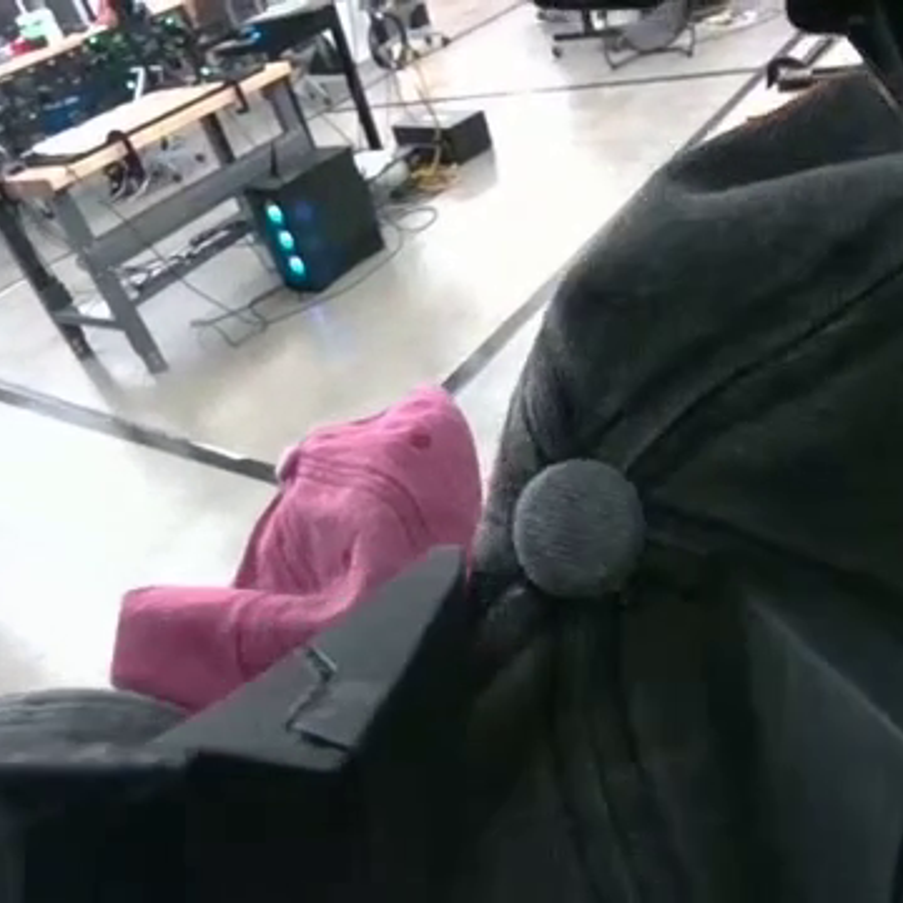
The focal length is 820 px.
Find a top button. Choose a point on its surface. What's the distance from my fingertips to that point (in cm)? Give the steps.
Where the fingertips would meet: pixel (587, 600), depth ≈ 11.0 cm
Top button: pixel (578, 522), depth ≈ 9.8 cm
Ahead = object depth - fingertip depth = 9.8 - 11.0 = -1.2 cm
Right of the fingertips ≈ -0.2 cm
Down from the fingertips ≈ -1.1 cm
Straight-line distance = sqrt(ahead^2 + right^2 + down^2) = sqrt((-1.2)^2 + (-0.2)^2 + (-1.1)^2) = 1.6 cm
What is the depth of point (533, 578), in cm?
9.8
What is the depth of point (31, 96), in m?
3.489
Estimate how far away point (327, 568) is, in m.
0.332
